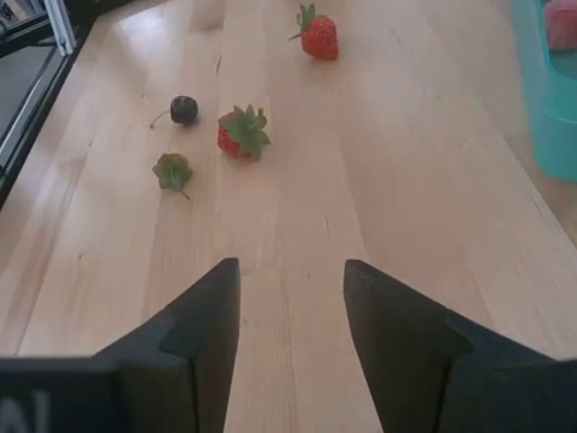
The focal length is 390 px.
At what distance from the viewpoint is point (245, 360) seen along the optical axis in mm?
199

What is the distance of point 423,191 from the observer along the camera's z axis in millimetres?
230

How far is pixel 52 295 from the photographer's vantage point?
266mm

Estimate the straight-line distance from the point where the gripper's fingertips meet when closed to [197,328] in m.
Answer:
0.048

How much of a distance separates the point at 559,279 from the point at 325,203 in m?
0.122

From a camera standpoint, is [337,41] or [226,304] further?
[337,41]

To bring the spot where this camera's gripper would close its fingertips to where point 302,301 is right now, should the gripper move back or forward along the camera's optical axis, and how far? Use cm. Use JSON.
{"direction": "forward", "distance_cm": 10.1}

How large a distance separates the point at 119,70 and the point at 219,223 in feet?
1.017

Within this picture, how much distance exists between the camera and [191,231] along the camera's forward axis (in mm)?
263

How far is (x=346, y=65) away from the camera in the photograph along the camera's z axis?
1.061 ft

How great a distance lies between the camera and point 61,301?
261mm

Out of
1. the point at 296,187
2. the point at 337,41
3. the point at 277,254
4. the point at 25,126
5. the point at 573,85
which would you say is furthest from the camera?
the point at 25,126

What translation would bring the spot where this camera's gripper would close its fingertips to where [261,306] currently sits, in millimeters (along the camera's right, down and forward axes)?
(-18, 32, 106)

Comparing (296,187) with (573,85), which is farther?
(296,187)

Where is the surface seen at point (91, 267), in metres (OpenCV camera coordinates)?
(-0.142, 0.037, 0.271)

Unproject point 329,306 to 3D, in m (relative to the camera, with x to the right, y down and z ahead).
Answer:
(0.021, 0.046, 0.205)

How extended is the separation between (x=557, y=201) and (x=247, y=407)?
0.184 m

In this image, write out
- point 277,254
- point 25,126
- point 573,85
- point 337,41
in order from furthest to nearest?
1. point 25,126
2. point 337,41
3. point 277,254
4. point 573,85

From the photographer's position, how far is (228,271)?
9.4 cm

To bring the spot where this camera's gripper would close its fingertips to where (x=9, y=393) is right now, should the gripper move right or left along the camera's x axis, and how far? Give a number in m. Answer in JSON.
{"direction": "left", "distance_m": 0.028}

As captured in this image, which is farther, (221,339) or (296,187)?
(296,187)

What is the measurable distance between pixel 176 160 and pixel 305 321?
160 millimetres

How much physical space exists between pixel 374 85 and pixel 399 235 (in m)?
0.135

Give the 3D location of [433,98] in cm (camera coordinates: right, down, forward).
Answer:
(9.8, -8.1, 27.2)

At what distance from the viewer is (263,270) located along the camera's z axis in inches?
9.01

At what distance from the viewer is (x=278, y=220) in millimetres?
248
